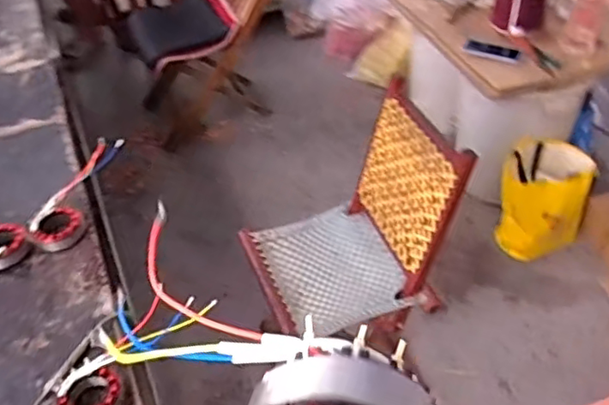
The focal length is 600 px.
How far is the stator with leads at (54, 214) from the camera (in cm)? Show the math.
Edges: (124, 139), (34, 245)
Real size ≈ 27.2 cm
Size in the image = √((124 - 34)² + (245 - 139)²) = 139 px
Distance = focal length × real size / size in the image = 600 × 27.2 / 139 = 117.4 cm
